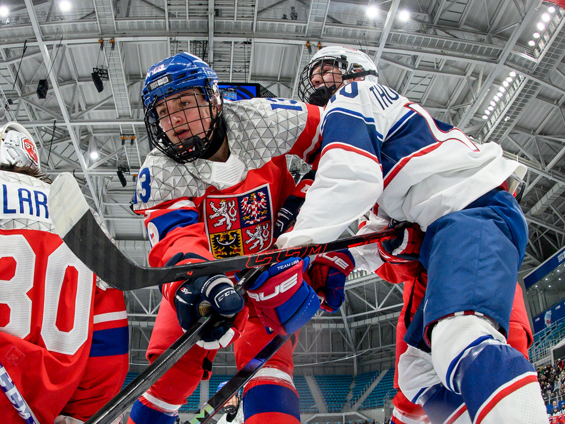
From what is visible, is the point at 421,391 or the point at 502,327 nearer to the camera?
the point at 502,327

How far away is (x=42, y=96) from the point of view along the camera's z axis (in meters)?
10.8

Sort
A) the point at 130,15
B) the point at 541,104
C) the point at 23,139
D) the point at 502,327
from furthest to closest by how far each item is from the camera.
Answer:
1. the point at 541,104
2. the point at 130,15
3. the point at 23,139
4. the point at 502,327

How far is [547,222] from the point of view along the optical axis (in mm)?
17580

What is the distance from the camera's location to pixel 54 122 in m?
11.1

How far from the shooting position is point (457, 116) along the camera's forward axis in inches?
497

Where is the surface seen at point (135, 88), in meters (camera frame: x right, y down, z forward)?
(-2.79, -2.32, 11.36)

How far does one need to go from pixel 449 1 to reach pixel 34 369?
10.6 metres

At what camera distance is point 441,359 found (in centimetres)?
137

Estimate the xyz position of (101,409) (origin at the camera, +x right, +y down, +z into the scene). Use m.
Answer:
(-0.44, 0.48, 1.39)

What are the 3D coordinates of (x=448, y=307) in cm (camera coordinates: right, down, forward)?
(35, 21, 139)

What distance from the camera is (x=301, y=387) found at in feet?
77.9

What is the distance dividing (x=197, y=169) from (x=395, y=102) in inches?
26.2

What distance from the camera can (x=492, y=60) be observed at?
37.4 feet

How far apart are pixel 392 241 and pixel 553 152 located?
47.1ft

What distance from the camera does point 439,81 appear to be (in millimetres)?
12094

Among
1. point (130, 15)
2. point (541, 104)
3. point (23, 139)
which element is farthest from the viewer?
point (541, 104)

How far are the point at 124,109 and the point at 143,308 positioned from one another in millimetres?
8218

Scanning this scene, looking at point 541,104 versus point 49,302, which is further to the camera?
point 541,104

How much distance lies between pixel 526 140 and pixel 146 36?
870 cm

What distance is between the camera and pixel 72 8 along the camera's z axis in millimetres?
9940

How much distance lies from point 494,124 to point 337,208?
1204 cm

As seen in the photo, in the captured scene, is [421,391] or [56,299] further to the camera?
[421,391]
